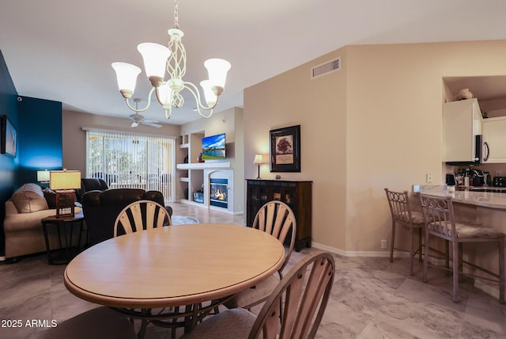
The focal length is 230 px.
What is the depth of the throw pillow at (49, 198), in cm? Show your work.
Opposite edges: (47, 188), (54, 209)
Real span ≈ 31.8 cm
Span in the image = √((54 − 47)² + (209 − 188)²) = 22 px
Distance = focal length × real span ÷ span in the image = 230 × 31.8 ÷ 22 = 332.5 cm
